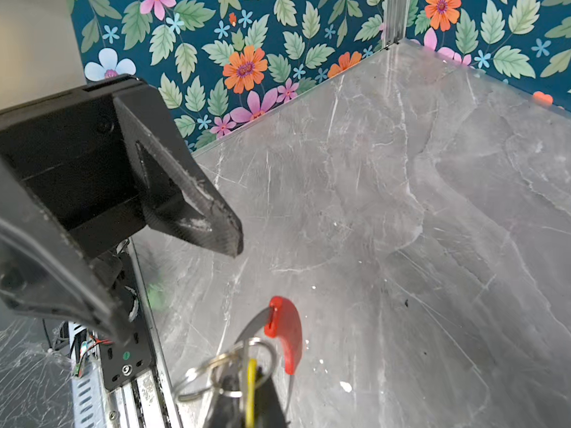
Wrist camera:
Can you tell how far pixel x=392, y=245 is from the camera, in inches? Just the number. 19.1
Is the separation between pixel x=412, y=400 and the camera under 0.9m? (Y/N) Y.
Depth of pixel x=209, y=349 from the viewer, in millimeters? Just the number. 432
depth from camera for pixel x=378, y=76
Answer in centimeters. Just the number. 71.9
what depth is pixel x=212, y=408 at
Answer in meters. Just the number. 0.080
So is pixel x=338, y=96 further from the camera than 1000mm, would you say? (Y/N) N.
